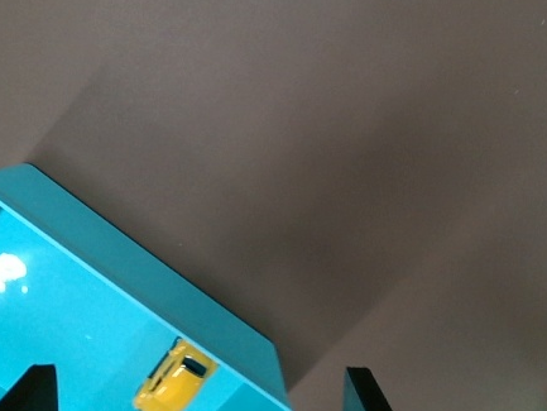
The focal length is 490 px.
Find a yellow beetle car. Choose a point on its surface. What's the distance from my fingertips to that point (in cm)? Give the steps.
Where the fingertips would meet: at (203, 376), depth ≈ 16.4 cm
Yellow beetle car: at (183, 369), depth ≈ 44.8 cm
Ahead = object depth − fingertip depth = 44.8 − 16.4 = 28.4 cm
Right of the fingertips ≈ -3.6 cm
Down from the fingertips ≈ 10.1 cm
Distance = √(ahead² + right² + down²) = √(28.4² + (-3.6)² + 10.1²) = 30.4 cm
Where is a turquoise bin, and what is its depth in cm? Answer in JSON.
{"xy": [12, 277], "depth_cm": 47.4}
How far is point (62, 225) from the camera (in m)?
0.38
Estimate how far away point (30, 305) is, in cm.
48.2
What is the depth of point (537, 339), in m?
0.48
